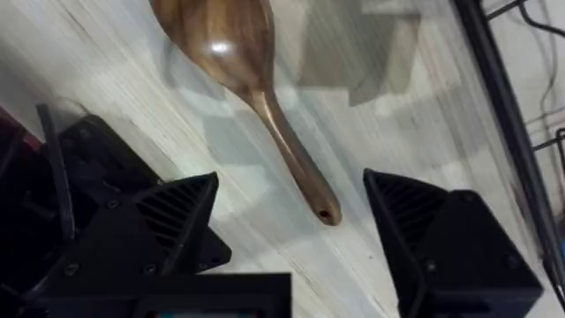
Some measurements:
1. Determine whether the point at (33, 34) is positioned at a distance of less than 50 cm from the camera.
yes
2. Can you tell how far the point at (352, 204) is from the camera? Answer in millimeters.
302 mm
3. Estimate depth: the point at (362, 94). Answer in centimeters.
24.0 cm
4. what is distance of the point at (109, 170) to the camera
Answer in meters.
0.282 m
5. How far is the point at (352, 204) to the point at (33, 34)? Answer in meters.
0.286 m
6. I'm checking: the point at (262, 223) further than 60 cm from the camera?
no
